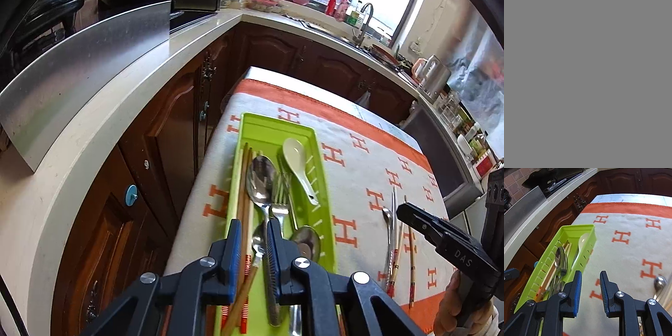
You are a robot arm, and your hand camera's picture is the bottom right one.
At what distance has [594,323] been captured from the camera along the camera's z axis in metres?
0.168

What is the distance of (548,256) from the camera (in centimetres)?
28.5

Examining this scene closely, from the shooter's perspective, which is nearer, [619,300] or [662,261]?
[619,300]

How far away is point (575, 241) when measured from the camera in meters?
0.325

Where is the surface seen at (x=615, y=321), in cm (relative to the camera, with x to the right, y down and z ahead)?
(4.9, 12.7, 15.8)

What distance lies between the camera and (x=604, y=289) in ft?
0.296

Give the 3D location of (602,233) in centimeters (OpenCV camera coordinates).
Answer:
(4.1, -5.4, 30.5)

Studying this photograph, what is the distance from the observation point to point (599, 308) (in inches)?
7.24

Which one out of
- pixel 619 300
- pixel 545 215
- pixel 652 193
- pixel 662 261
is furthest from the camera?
pixel 652 193

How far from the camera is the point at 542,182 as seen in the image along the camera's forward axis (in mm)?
551

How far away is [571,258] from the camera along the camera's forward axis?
28.6 centimetres

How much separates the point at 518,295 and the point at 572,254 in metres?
0.322

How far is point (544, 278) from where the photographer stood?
0.887 feet

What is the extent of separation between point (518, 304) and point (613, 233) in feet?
1.055

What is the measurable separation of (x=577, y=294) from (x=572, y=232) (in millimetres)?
262

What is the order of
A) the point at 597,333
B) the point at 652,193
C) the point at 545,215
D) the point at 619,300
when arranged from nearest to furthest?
the point at 619,300
the point at 597,333
the point at 545,215
the point at 652,193

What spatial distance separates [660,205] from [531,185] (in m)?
0.774

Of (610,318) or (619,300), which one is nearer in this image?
(619,300)

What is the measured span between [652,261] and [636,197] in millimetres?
319

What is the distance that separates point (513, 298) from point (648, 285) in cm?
47.9

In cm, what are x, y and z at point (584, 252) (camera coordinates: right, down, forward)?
(-0.7, 0.2, 24.1)

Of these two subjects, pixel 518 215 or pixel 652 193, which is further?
pixel 652 193

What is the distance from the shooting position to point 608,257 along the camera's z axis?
24.9 cm
